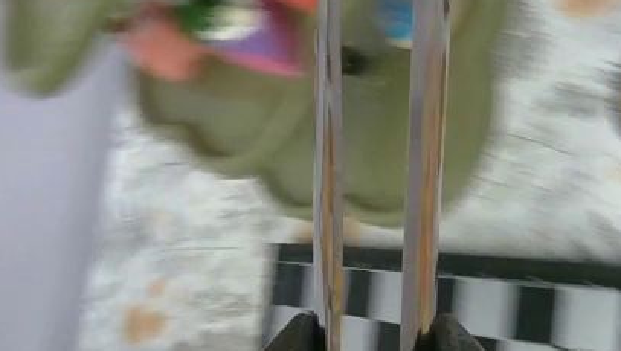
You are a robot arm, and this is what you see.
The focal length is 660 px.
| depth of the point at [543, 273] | 15.0 in |
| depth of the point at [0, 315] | 31.8 in |
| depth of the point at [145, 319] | 28.4 in |
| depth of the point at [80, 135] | 34.5 in |
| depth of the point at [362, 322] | 18.6 in |
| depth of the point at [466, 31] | 18.7 in |
